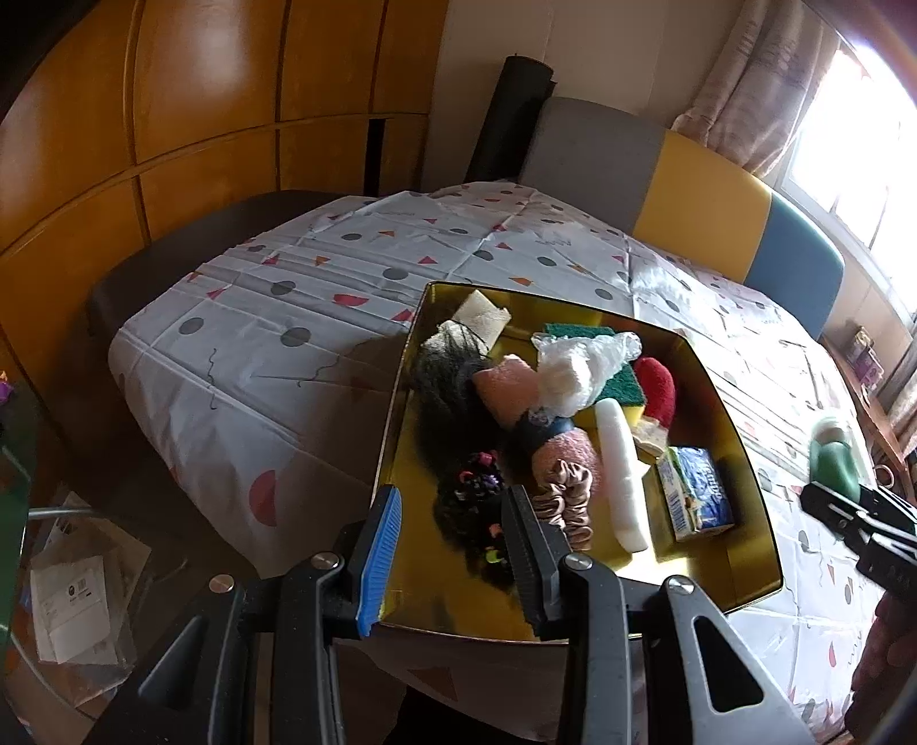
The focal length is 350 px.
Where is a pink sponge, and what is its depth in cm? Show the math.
Location: (508, 384)
Endpoints: (495, 364), (525, 412)
Size in pixels = √((525 - 495)² + (412 - 364)²) = 57 px
Physical size ≈ 3.9 cm
Depth = focal length × physical size / size in pixels = 350 × 3.9 / 57 = 23.9 cm
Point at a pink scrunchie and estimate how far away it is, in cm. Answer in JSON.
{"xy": [565, 505], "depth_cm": 18.2}
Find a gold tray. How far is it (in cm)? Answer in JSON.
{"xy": [733, 443], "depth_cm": 22.2}
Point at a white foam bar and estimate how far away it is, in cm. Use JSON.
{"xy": [621, 475], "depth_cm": 18.6}
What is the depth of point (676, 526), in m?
0.209
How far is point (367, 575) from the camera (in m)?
0.074
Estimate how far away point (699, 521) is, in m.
0.193
